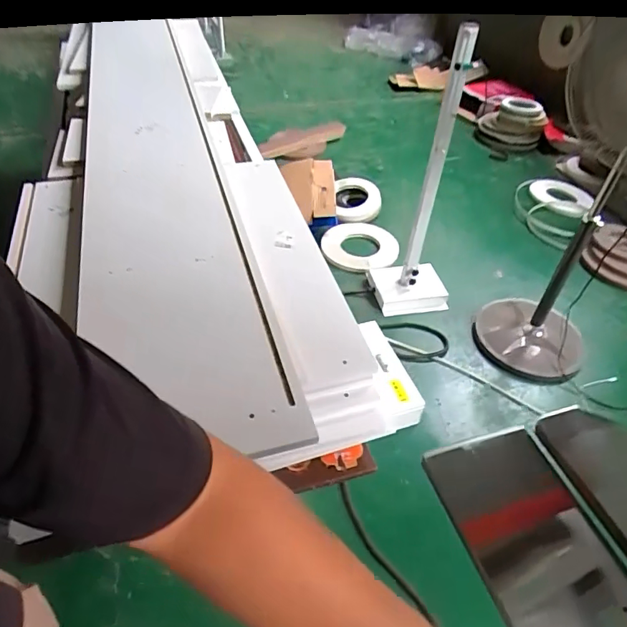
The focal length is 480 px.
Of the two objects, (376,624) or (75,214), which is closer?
(376,624)

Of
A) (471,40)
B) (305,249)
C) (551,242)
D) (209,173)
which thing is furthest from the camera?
(551,242)

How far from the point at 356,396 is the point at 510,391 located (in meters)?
1.293

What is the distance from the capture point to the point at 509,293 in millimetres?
2573

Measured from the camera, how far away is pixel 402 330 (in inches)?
79.77

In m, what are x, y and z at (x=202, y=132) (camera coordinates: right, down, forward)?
(-0.304, -0.494, 1.319)

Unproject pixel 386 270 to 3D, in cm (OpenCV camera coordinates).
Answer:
(34.2, -20.0, 225.9)

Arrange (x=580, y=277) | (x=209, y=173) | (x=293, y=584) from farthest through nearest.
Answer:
(x=580, y=277), (x=209, y=173), (x=293, y=584)

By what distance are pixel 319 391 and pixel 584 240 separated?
1.292 metres

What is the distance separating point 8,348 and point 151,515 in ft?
0.415

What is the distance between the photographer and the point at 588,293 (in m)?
2.382

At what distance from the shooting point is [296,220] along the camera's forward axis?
1116 millimetres

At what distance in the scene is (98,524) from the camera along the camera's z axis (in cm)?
27.1

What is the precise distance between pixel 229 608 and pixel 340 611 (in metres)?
0.077

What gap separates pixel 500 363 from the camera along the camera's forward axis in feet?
6.461

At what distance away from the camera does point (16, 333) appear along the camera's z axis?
0.223 meters

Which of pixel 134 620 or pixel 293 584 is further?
pixel 134 620

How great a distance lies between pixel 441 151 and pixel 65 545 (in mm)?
1631

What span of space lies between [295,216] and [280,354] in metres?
0.440

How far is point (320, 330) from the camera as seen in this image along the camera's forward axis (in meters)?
1.104

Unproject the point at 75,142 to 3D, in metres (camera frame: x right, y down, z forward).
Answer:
(-0.614, -0.442, 1.248)

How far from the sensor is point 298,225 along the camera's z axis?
43.52 inches

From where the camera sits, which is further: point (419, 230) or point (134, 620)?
point (419, 230)
